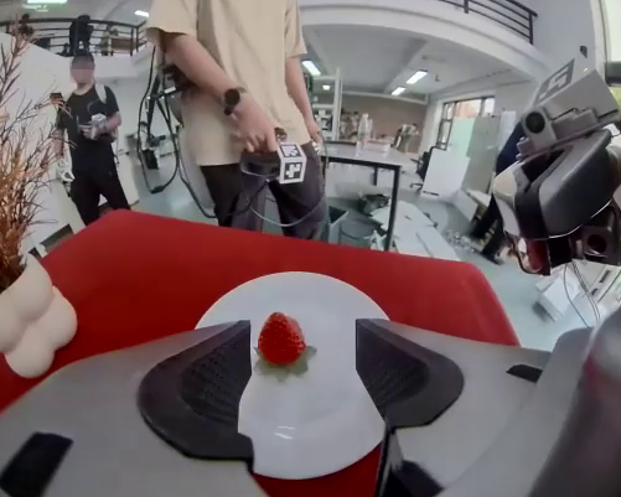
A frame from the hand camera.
1. Can you tell how far the spot at (439, 298) is from the camera? (in centimeters)
17.6 centimetres
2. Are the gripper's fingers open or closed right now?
Open
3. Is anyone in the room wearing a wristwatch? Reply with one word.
Yes
4. I'd like the distance from the camera to the red strawberry seen at (281, 340). (in centimeters)
11.3 centimetres
5. distance camera the spot at (330, 300)
(in centimeters)
15.9 centimetres
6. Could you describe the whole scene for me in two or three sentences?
A gripper with two dark, textured fingers reaches over a strawberry on a white plate, which sits on a red-covered table. A person in a beige shirt stands behind the table holding a device with a black-and-white marker, and another person dressed in black stands farther back. The setting is a bright indoor workspace with tables, cables and equipment around.
7. In this picture, how far from the camera is the beige shirt seen at (243, 62)? (in centimeters)
34.0 centimetres
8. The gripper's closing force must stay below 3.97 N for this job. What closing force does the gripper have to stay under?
3.97 N
